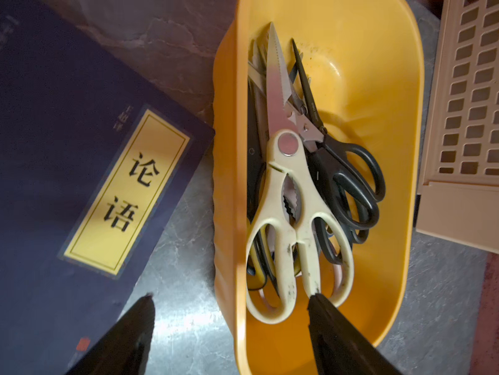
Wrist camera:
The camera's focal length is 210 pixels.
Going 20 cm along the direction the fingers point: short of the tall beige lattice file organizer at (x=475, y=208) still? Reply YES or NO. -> NO
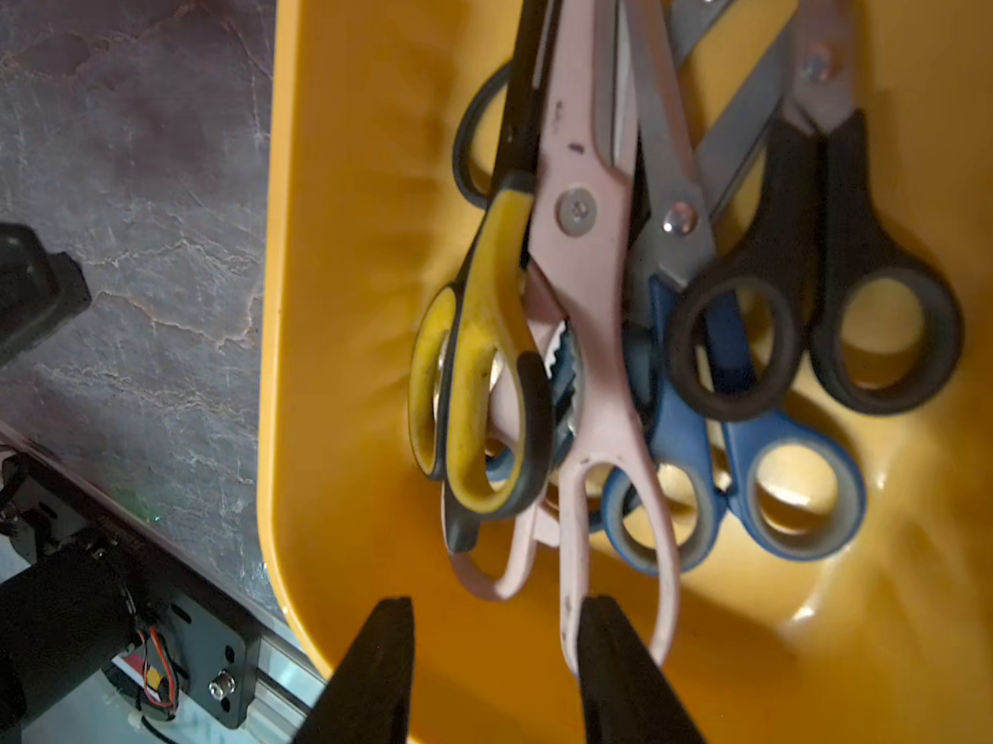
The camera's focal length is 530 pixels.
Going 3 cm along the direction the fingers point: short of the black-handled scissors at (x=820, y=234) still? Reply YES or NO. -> YES
